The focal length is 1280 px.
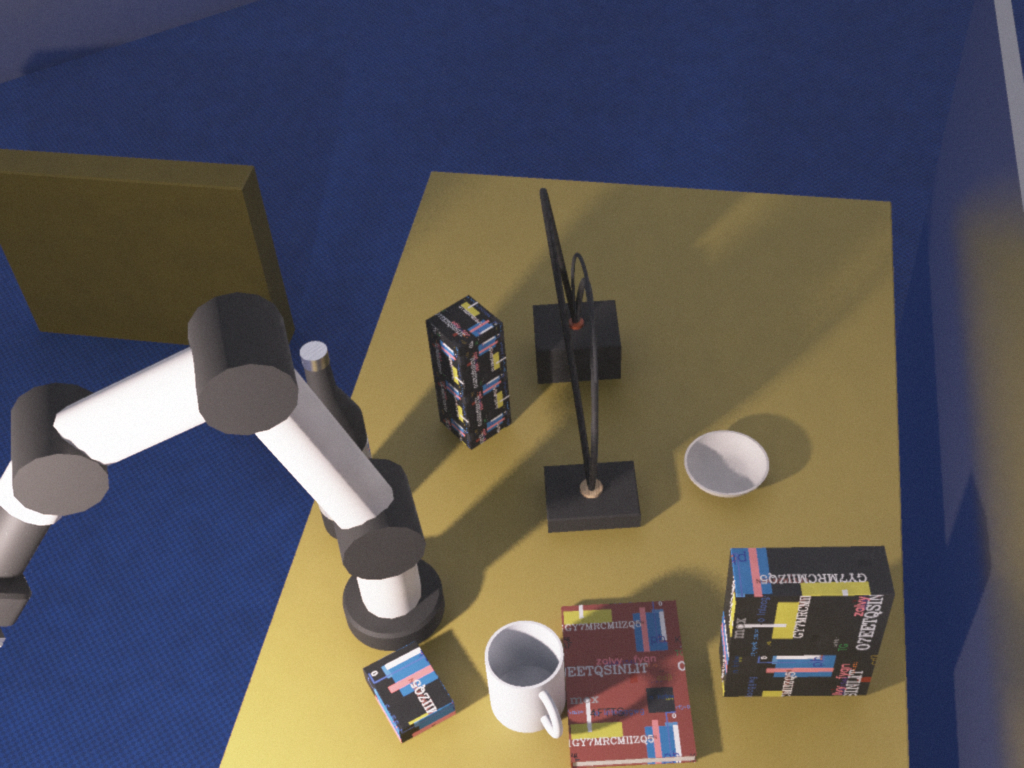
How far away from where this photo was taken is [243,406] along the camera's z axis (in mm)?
1155

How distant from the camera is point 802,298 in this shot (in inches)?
72.82

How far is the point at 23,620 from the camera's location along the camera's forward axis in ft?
8.517

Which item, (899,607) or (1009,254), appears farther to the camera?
(899,607)

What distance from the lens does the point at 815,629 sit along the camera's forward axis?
1319 mm

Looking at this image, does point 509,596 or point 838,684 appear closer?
point 838,684

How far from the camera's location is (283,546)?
2.686 m

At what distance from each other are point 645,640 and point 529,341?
0.520m

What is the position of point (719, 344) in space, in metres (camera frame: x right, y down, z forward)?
(0.291, -0.055, 1.796)

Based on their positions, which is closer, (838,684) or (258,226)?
(838,684)

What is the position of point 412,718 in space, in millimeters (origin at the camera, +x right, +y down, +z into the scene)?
(-108, 364, 1395)

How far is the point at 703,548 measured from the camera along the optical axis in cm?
156.1

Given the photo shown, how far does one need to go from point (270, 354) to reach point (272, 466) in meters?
1.739

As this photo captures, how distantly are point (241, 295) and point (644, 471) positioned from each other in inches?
25.76

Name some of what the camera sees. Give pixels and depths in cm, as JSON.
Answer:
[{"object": "box", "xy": [409, 691], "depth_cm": 141.8}, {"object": "book", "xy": [626, 685], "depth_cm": 142.3}]

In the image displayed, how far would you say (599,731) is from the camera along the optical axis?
4.549ft

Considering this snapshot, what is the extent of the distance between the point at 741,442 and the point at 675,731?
41.9 cm

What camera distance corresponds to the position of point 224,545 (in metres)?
2.697
